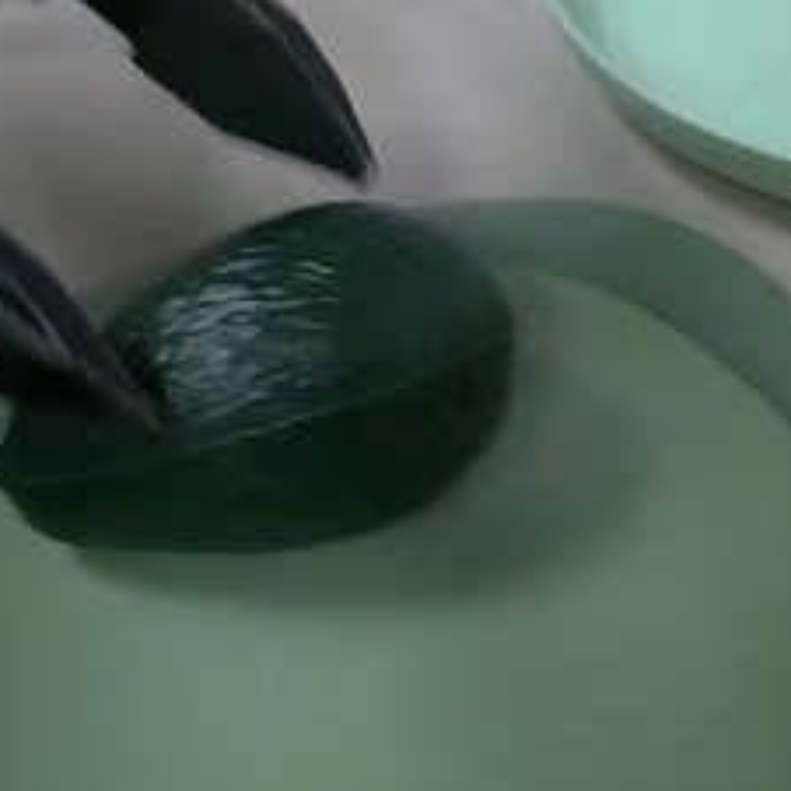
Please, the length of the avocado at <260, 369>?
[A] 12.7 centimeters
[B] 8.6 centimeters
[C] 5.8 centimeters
B
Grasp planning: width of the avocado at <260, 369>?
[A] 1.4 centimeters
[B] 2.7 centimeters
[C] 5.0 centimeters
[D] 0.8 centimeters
C
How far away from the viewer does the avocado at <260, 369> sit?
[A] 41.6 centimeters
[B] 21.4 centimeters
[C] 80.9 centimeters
B
